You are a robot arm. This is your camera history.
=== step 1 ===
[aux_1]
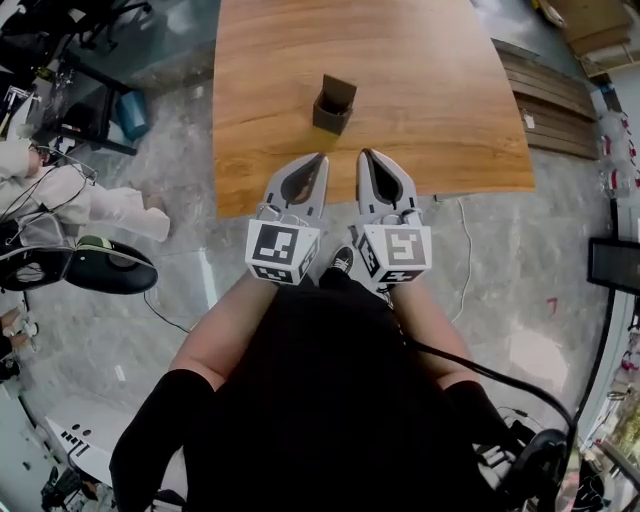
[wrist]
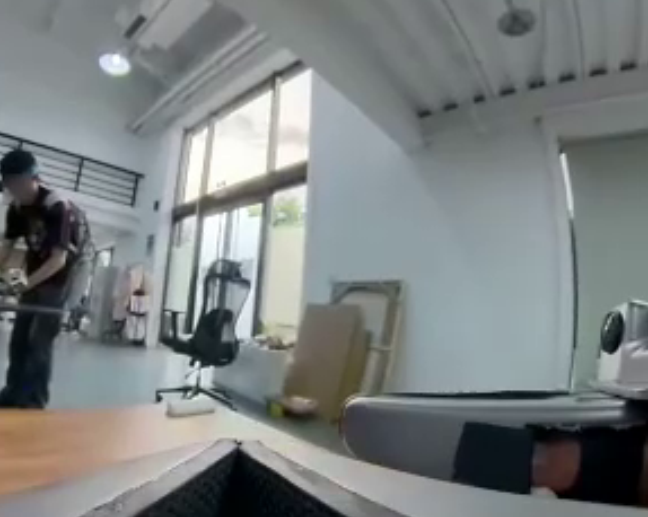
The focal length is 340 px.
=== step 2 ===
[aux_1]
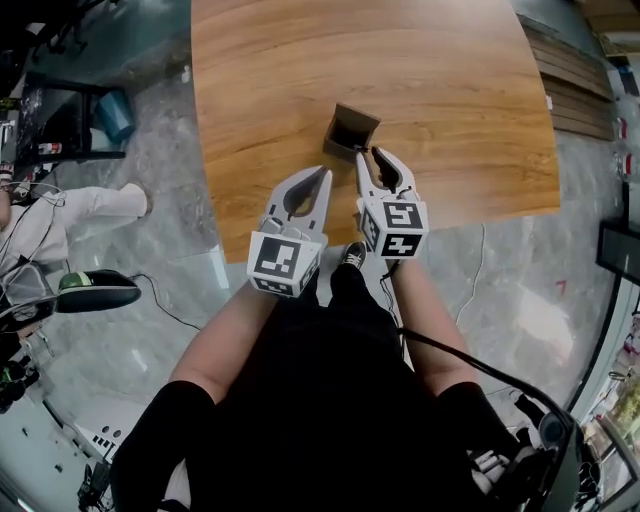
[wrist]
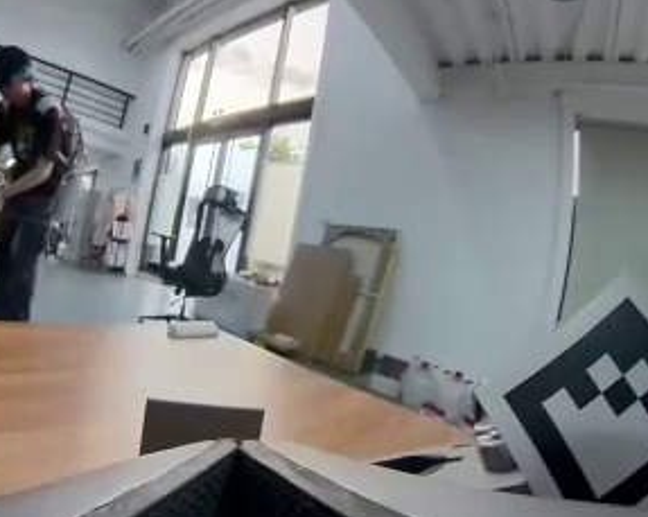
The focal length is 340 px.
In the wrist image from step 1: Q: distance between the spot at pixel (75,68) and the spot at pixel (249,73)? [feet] 11.5 ft
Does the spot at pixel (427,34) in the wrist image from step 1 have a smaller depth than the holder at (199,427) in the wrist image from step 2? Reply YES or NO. NO
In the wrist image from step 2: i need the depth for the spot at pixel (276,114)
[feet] 13.9 ft
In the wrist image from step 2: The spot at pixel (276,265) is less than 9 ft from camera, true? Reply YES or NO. NO
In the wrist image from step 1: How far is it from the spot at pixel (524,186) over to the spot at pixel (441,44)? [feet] 4.0 ft
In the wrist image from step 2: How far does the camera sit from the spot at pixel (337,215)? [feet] 11.0 ft
